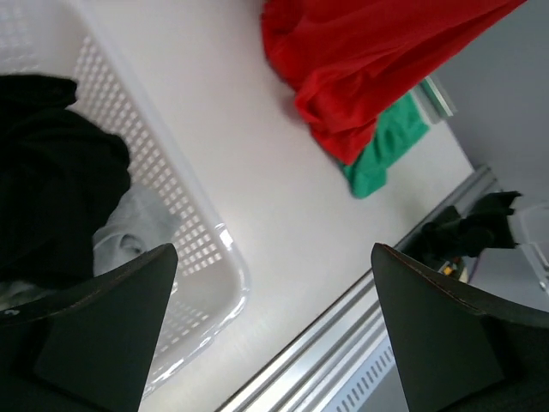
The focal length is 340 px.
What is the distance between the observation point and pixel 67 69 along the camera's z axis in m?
0.35

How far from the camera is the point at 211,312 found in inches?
11.85

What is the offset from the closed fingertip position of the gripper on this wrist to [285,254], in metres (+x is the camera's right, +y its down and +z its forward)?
(0.014, 0.042, 0.312)

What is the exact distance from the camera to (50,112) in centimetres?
28.7

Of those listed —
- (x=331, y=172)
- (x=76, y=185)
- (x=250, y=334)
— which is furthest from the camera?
(x=331, y=172)

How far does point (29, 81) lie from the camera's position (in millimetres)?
297

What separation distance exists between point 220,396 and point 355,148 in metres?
0.39

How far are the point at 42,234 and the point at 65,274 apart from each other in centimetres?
3.2

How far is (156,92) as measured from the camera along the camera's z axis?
0.43m

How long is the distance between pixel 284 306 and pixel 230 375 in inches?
4.15

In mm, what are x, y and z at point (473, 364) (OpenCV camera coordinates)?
(43, 33, 73)

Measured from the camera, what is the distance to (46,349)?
0.07 metres

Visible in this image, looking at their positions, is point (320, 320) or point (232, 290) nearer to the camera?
point (232, 290)

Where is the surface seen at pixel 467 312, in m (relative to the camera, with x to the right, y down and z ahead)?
(0.043, 0.023, 0.075)

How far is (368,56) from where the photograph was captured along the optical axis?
18.10 inches

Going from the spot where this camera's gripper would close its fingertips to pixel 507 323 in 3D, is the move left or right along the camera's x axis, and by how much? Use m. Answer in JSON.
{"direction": "right", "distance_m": 0.045}

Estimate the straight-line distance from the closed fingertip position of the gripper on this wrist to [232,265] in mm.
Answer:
169

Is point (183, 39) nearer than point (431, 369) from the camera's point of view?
No

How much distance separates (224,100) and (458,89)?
0.56 meters

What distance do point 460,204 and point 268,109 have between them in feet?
1.49

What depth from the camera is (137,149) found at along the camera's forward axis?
0.33m

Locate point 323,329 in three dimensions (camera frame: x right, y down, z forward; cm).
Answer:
(6.5, 16.0, 45.8)

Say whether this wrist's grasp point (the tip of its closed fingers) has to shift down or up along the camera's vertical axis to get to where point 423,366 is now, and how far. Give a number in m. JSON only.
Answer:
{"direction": "down", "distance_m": 0.028}

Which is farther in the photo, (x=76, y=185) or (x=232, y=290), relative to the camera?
(x=232, y=290)

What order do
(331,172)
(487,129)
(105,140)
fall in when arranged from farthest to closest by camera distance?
1. (487,129)
2. (331,172)
3. (105,140)

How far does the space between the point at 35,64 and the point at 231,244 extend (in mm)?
275

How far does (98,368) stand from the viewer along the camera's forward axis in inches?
3.39
